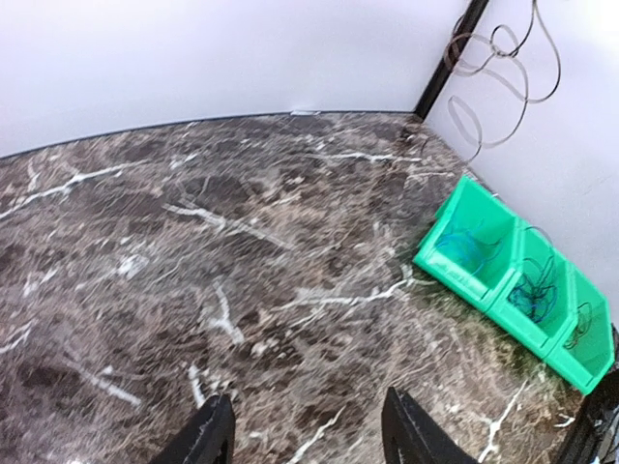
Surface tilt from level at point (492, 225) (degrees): 81
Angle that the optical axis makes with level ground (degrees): 46
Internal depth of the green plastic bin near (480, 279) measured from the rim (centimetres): 7
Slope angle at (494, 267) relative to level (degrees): 88
